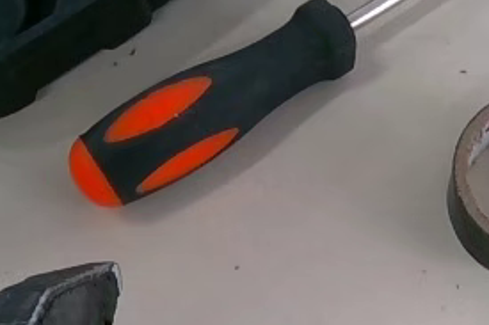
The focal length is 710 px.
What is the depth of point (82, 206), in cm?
21.7
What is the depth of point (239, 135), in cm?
21.0
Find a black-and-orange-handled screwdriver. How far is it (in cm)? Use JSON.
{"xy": [159, 137], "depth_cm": 19.7}
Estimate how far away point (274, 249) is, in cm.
20.8
